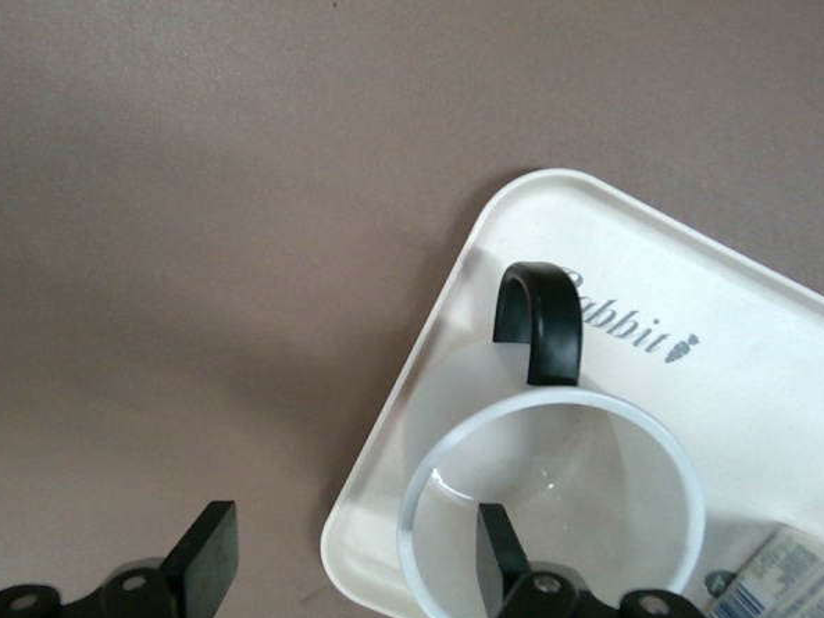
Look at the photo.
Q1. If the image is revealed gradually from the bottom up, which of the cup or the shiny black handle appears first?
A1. the cup

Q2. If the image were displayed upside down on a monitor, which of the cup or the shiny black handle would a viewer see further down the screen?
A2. the shiny black handle

